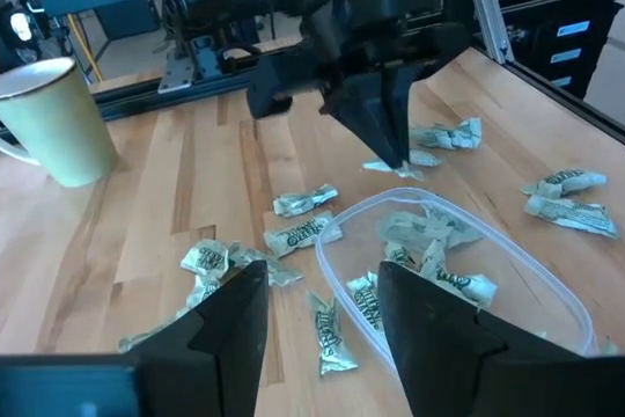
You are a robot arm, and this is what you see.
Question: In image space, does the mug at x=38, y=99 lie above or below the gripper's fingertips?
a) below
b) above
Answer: b

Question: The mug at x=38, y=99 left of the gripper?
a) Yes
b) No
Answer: a

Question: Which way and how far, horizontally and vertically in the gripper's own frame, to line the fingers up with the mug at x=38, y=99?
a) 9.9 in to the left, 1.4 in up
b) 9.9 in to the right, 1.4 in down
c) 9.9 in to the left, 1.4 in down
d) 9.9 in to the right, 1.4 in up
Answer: a

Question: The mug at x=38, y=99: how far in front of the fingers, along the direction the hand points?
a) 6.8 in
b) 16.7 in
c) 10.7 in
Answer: c

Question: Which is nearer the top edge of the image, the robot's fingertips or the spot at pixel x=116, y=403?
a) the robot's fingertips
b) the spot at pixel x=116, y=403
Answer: a

